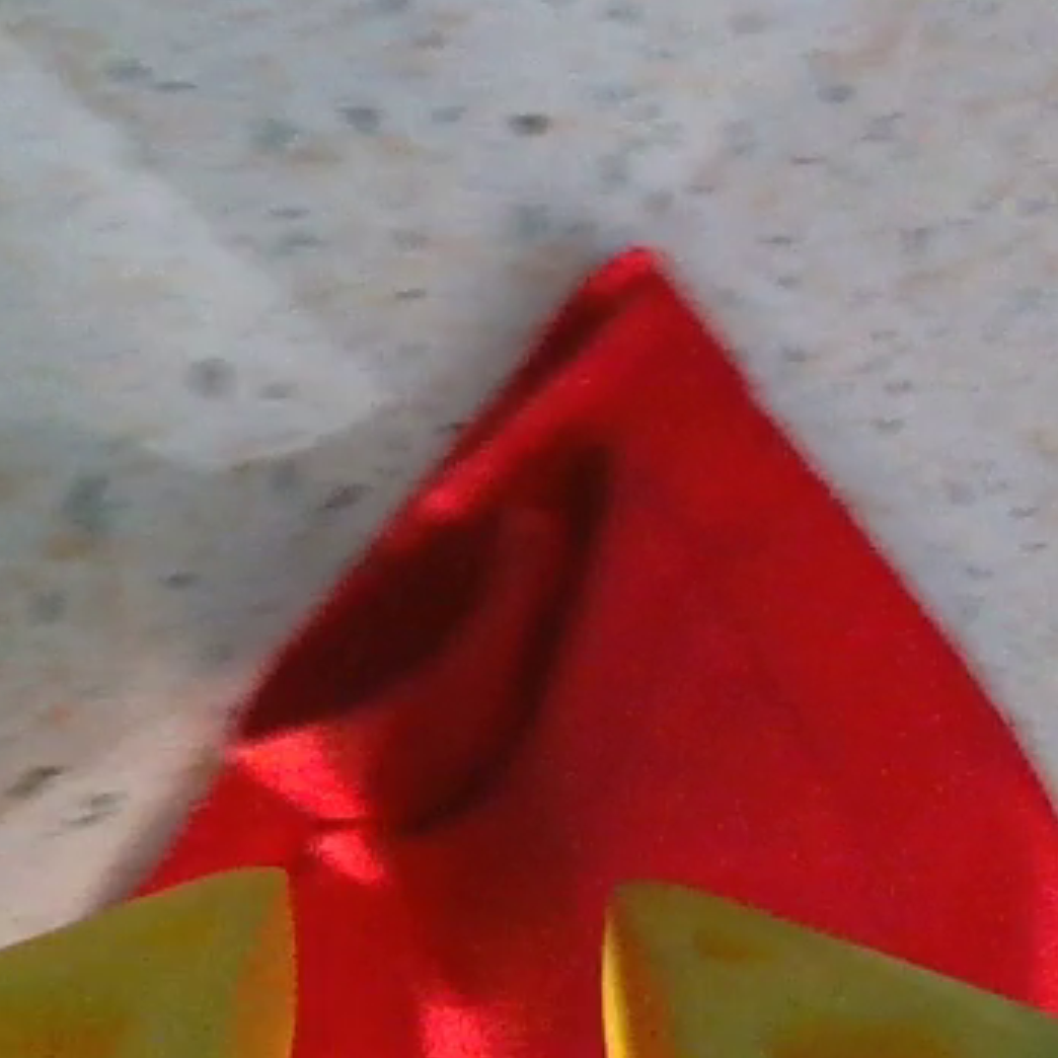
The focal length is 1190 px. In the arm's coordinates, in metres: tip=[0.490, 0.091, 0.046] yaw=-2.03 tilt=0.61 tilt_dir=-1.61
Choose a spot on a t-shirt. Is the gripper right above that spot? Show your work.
T-shirt: pixel (676, 661)
Going straight down, the gripper lands at: (301, 803)
Offset right in the image ≈ 0.046 m
Offset up in the image ≈ 0.006 m
Image right, in the arm's axes = (cos(yaw), sin(yaw)) = (cos(-2.03), sin(-2.03)) = (-0.443, -0.896)
Image up, in the arm's axes = (-sin(yaw), cos(yaw)) = (0.896, -0.443)
Move = offset right × image right + offset up × image up = 0.046 × (-0.443, -0.896) + 0.006 × (0.896, -0.443) = (-0.015, -0.044) m
New position = tip + move = (0.490, 0.091) + (-0.015, -0.044) = (0.475, 0.047) m
Distance to move = √((-0.015)² + (-0.044)²) = 0.046 m
Lined up (within 0.02 m)? 0.046 ≥ 0.02, so no
